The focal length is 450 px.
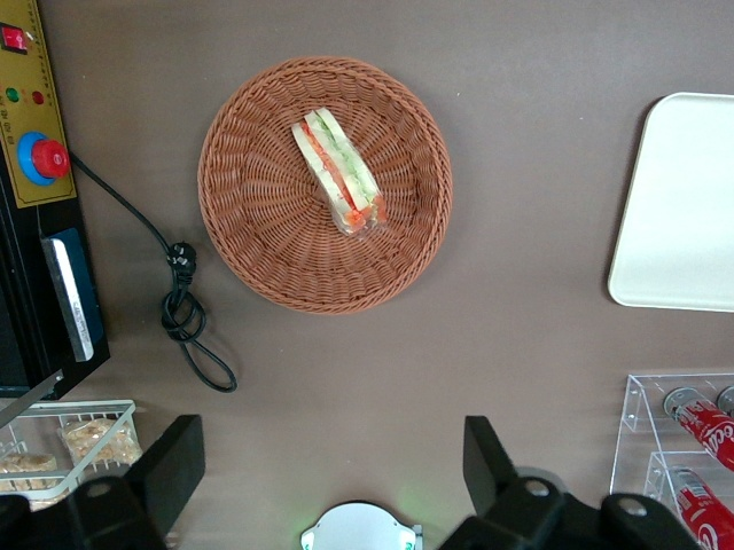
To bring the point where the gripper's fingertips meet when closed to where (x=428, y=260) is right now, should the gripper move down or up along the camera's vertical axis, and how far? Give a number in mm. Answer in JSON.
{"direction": "up", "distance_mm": 77}

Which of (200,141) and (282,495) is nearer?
(200,141)

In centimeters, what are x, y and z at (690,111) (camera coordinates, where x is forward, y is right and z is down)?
(52.2, 37.9, -20.0)

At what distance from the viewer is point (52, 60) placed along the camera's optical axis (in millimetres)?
524

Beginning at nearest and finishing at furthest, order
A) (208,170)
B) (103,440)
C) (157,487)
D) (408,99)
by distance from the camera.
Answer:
(157,487), (408,99), (208,170), (103,440)

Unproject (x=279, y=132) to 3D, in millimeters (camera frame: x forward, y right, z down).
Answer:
(531, -109, -178)

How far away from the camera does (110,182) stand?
1.862 feet

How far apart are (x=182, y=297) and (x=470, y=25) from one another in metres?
0.49

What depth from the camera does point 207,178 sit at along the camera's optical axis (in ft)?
1.69

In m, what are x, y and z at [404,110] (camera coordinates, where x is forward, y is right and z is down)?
(0.487, 0.037, -0.187)

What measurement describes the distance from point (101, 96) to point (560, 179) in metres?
0.57

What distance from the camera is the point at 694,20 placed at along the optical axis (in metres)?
0.50

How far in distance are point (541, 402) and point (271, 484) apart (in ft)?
1.45

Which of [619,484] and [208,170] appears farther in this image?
[619,484]

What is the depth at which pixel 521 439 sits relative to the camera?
0.67m

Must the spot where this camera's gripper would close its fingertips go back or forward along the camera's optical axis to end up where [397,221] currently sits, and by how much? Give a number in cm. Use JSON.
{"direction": "forward", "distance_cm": 39.9}

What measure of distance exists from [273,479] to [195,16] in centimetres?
65.6

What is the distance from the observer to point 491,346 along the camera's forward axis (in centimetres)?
62.8

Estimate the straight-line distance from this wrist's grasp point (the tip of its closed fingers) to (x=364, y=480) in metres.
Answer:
0.60

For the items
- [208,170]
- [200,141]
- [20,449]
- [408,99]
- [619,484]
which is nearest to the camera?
[408,99]

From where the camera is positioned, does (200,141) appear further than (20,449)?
No

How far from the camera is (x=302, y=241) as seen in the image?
0.57 meters

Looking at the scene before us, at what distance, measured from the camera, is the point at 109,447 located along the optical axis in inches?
25.25

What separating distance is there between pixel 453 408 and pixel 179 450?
578 millimetres

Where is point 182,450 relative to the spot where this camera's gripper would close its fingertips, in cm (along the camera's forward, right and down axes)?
(-3.1, -4.4, -0.1)

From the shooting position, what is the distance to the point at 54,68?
1.729 feet

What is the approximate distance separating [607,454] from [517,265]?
0.34 m
